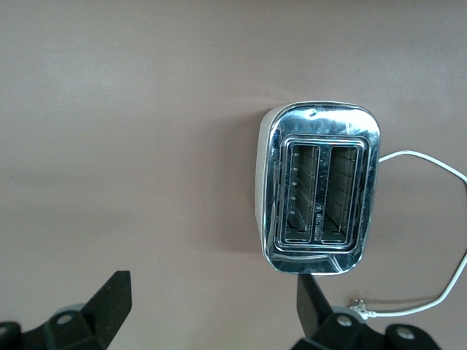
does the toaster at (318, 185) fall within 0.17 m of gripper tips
no
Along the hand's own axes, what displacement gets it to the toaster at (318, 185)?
0.128 m to the right / 0.020 m up / 0.228 m forward
